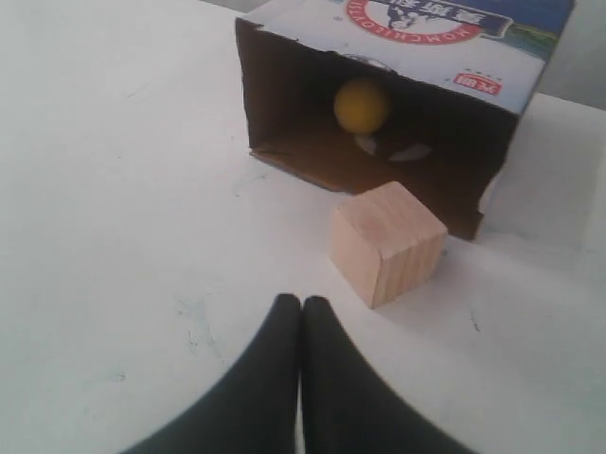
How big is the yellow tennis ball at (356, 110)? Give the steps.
True span ≈ 5.6 cm
Edge pixels: (341, 126), (380, 87)
Span in the image = √((380 − 341)² + (126 − 87)²) = 55 px
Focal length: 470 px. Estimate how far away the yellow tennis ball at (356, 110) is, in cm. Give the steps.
Distance = focal length × true span / span in the image = 470 × 5.6 / 55 = 47.9 cm
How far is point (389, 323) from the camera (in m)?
0.344
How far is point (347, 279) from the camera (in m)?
0.369
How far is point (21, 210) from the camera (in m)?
0.424
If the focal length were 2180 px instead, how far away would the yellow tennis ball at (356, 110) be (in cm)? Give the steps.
Distance = focal length × true span / span in the image = 2180 × 5.6 / 55 = 222.0 cm
